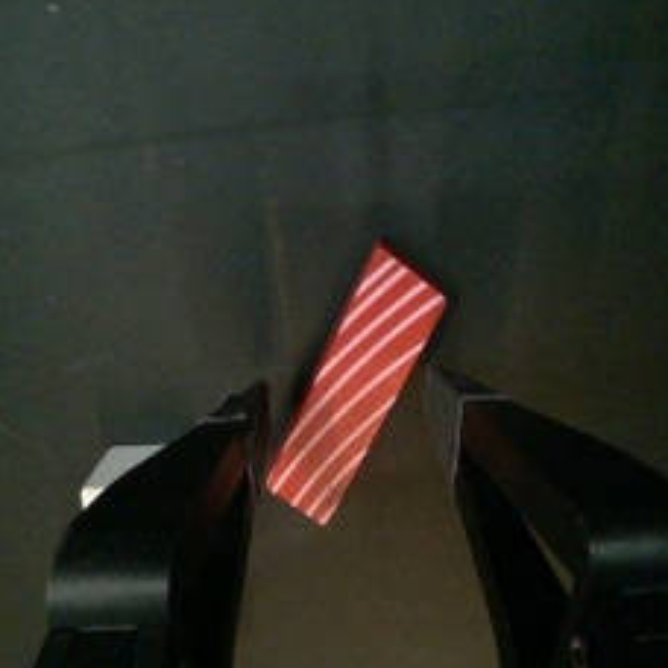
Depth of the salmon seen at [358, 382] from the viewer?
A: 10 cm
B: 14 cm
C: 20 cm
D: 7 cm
B
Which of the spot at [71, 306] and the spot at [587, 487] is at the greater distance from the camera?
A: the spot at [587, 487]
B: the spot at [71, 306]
B
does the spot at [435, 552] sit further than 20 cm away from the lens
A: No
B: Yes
A
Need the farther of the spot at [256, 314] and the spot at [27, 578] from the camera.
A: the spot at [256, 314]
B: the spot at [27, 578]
B
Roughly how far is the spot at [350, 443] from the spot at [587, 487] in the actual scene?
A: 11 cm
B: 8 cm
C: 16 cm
B
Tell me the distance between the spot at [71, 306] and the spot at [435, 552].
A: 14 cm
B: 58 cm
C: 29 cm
A
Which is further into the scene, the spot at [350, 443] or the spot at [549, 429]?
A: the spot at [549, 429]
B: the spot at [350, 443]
B
